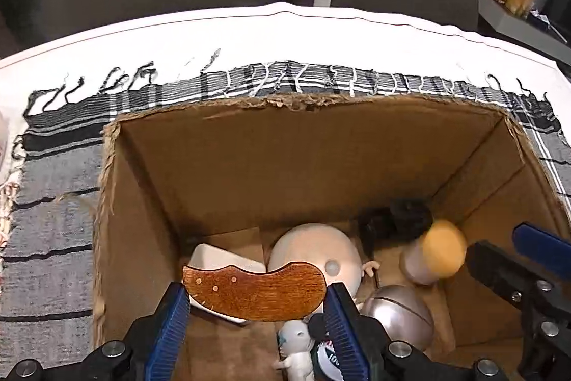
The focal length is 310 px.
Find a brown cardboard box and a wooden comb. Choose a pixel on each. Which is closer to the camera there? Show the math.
Brown cardboard box: pixel (193, 173), depth ~ 16.9 cm
Wooden comb: pixel (289, 293), depth ~ 11.6 cm
Depths: 11.6 < 16.9
Answer: wooden comb
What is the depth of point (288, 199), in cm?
21.3
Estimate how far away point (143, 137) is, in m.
0.136
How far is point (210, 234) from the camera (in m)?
0.247
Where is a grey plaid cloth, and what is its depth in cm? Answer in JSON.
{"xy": [46, 315], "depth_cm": 22.3}
